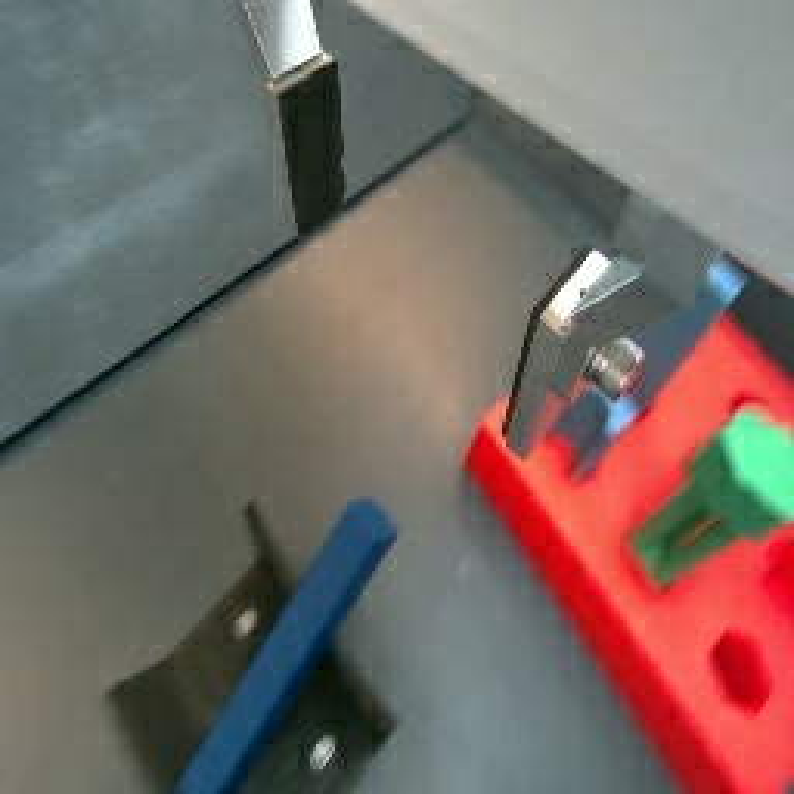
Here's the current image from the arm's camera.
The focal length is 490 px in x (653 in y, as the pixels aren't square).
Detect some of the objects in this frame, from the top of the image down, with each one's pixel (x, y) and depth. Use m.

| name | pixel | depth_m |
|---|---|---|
| blue bar | [590, 423] | 0.314 |
| green plastic peg | [742, 482] | 0.226 |
| blue bar | [364, 535] | 0.229 |
| red block with holes | [705, 662] | 0.292 |
| black metal bracket | [333, 730] | 0.293 |

